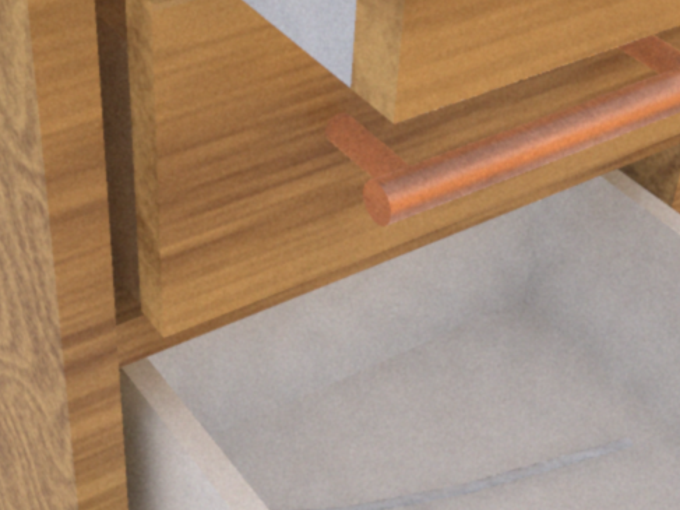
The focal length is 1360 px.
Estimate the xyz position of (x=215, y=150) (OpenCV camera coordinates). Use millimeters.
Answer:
(-29, -24, 312)

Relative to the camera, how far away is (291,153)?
0.327 meters

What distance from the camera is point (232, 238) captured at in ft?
1.087

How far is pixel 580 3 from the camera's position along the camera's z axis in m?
0.226

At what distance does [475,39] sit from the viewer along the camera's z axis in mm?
216

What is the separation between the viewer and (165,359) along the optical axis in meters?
0.426

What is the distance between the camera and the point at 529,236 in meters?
0.505

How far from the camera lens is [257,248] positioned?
1.111 feet

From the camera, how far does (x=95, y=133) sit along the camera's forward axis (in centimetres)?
30.4

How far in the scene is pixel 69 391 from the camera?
345 mm

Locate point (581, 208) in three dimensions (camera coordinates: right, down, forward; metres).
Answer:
(0.084, -0.016, 0.478)

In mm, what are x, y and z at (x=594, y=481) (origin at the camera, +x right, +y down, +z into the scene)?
(84, 75, 455)
